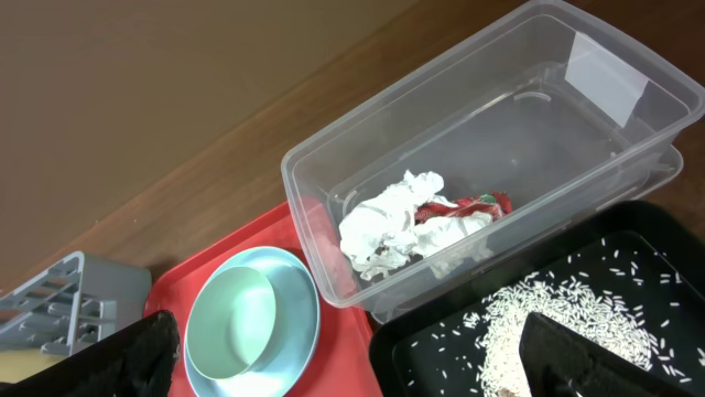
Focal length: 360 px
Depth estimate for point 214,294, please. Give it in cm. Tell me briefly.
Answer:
Looks like 41.6 centimetres.
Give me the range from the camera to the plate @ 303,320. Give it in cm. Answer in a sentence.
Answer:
I'd estimate 38.4 centimetres.
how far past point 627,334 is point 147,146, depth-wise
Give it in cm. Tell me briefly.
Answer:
Close to 31.4 centimetres.
